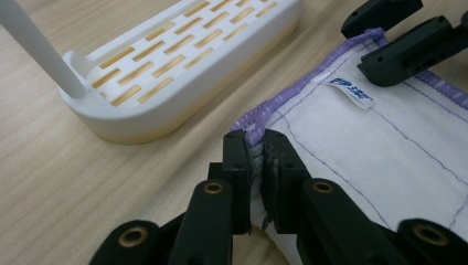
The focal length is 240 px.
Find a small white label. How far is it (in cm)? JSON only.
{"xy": [363, 101], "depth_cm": 11.3}
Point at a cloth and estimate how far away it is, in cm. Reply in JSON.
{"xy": [381, 141], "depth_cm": 10.2}
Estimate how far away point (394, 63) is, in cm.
11.2
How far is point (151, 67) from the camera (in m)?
0.134
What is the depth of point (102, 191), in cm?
11.2
